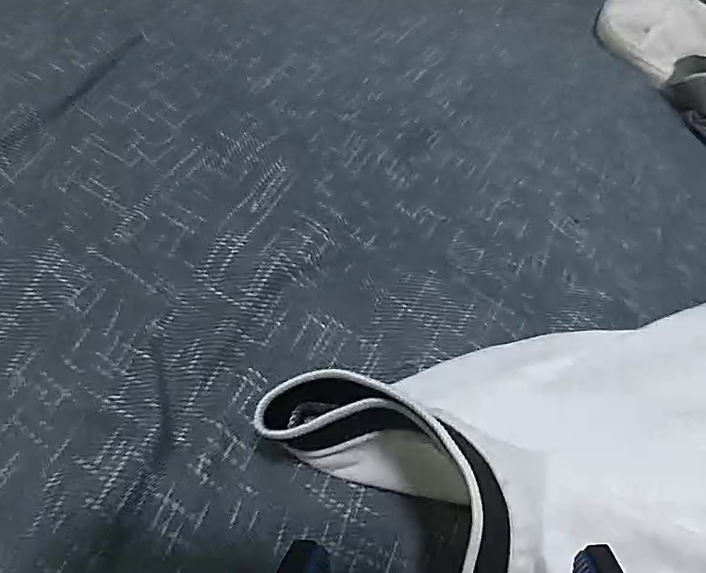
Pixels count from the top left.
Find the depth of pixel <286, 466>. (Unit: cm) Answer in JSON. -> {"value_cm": 14.1}
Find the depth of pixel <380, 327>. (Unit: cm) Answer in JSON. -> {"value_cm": 17.5}
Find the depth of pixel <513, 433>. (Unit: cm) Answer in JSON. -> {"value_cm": 15.4}
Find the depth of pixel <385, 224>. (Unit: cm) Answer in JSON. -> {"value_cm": 20.2}
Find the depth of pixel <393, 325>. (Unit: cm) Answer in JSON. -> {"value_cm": 17.7}
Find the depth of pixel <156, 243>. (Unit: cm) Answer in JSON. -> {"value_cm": 17.0}
